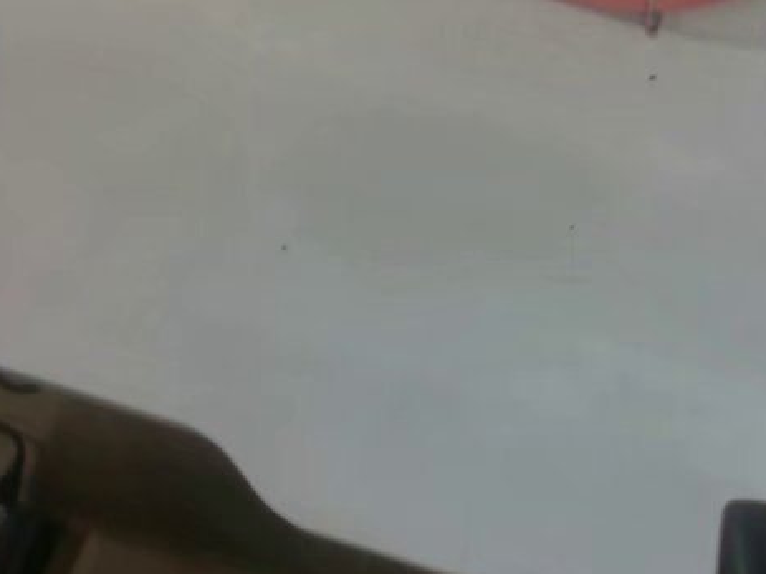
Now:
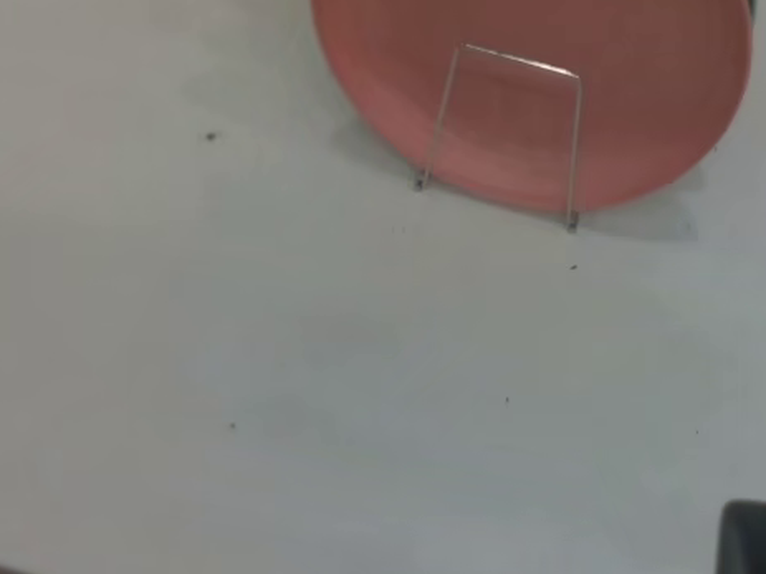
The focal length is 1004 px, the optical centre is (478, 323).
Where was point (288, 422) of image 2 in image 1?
[340, 244]
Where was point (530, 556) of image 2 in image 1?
[586, 391]
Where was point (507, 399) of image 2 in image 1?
[570, 225]
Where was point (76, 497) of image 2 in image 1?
[128, 314]
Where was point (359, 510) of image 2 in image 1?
[412, 338]
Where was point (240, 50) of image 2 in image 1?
out of view
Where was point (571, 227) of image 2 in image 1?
[652, 30]
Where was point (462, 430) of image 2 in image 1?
[521, 258]
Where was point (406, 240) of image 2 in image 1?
[468, 43]
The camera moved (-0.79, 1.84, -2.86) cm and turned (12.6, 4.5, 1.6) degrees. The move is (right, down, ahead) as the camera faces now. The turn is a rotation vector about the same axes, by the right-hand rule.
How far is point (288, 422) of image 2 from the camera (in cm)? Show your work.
In image 1: (340, 244)
Lens distortion: small
Without the rotation = (340, 244) rotated by (-12.6, -4.5, -1.6) degrees = (258, 472)
Parallax in y = 472 - 422 = 50 px
Pixels from centre = 472 - 323 = 149 px
Depth = (focal length · move down - pixels from centre · move ahead) / parallax = (1004 · 1.84 - 149 · (-2.86)) / 50 = (1847.36 - (-426.14)) / 50 = 2273.5 / 50 = 45.5 cm
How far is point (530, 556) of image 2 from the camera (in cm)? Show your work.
In image 1: (586, 391)
Lens distortion: small
Without the rotation = (586, 391) rotated by (-12.6, -4.5, -1.6) degrees = (514, 617)
Parallax in y = 617 - 556 = 61 px
Pixels from centre = 617 - 323 = 294 px
Depth = (focal length · move down - pixels from centre · move ahead) / parallax = (1004 · 1.84 - 294 · (-2.86)) / 61 = (1847.36 - (-840.84)) / 61 = 2688.2 / 61 = 44.1 cm
